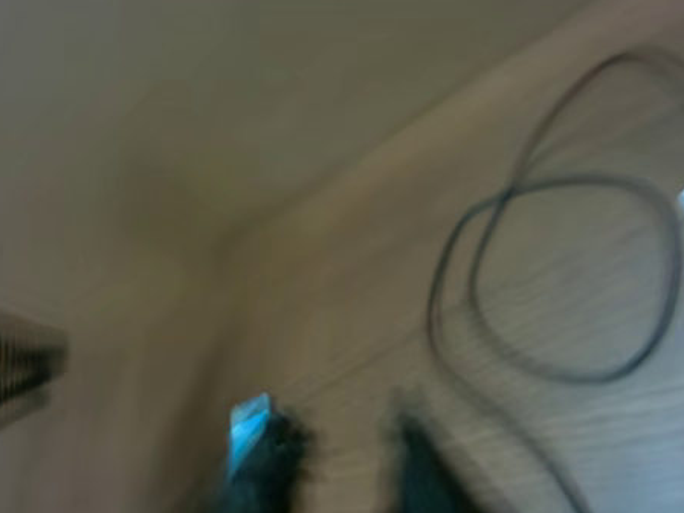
The spot at [614, 496] is at a depth of 0.33m.
The photo places the spot at [359, 383] at a depth of 0.52m.
The spot at [478, 414] sits 0.42m from the camera.
The distance between the camera and the spot at [289, 278] comes out to 0.66m.
Measured point to point, the spot at [614, 496] and the spot at [359, 383] are 0.25m apart.
In this image, the depth of the spot at [211, 383] is roughly 0.69m.
In camera coordinates, the spot at [237, 190] has a depth of 0.72m.
The range from the camera to the spot at [321, 176] is 0.70m.
